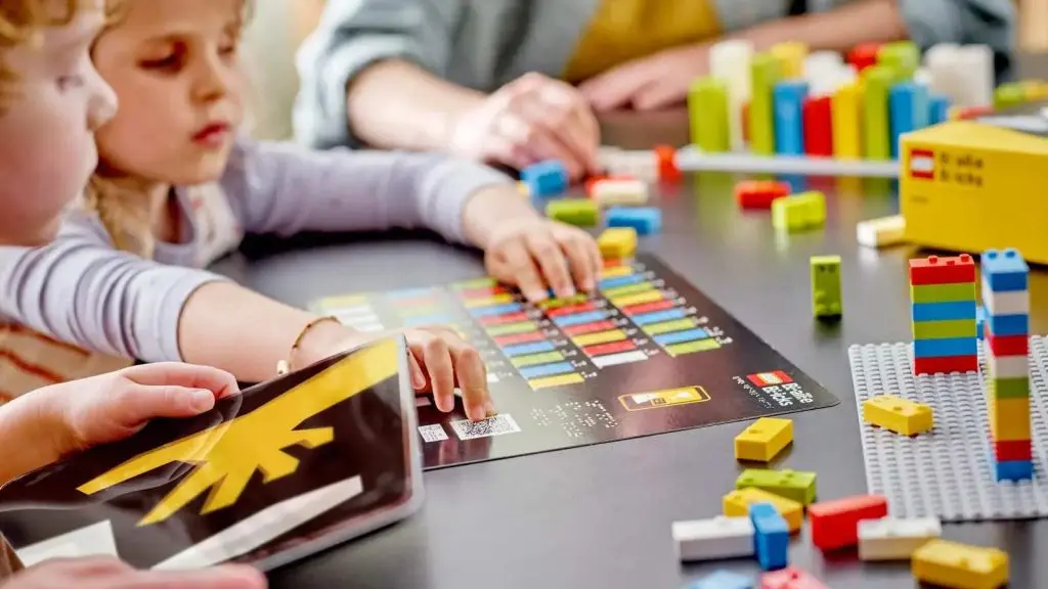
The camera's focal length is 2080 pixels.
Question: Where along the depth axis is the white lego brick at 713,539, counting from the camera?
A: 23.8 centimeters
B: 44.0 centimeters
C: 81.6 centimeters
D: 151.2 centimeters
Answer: C: 81.6 centimeters

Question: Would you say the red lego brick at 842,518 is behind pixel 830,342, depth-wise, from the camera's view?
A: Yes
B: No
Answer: B: No

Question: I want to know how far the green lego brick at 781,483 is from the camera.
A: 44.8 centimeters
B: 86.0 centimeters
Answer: B: 86.0 centimeters

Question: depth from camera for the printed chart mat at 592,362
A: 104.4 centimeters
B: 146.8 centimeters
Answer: A: 104.4 centimeters

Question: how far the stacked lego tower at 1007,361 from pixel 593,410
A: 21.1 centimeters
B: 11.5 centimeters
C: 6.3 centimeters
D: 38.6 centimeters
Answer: A: 21.1 centimeters

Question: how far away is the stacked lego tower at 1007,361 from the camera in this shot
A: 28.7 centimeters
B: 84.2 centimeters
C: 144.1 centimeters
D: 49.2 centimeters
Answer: B: 84.2 centimeters

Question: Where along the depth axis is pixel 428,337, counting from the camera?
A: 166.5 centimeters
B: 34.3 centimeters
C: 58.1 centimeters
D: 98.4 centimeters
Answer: D: 98.4 centimeters

